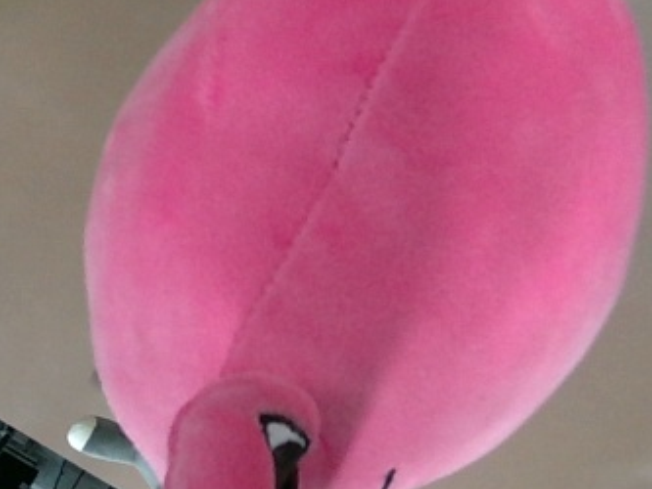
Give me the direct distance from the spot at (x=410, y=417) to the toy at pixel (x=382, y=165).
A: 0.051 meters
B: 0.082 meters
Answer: A: 0.051 meters
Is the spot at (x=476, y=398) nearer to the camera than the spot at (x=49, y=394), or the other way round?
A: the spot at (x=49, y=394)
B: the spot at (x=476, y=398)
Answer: B: the spot at (x=476, y=398)
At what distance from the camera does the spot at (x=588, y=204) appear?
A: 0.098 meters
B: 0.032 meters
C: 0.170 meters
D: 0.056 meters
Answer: C: 0.170 meters
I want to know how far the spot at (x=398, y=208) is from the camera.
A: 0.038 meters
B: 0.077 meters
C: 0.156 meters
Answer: C: 0.156 meters
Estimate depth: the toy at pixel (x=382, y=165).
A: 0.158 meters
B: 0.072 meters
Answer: A: 0.158 meters
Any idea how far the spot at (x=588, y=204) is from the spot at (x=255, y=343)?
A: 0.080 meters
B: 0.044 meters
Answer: A: 0.080 meters
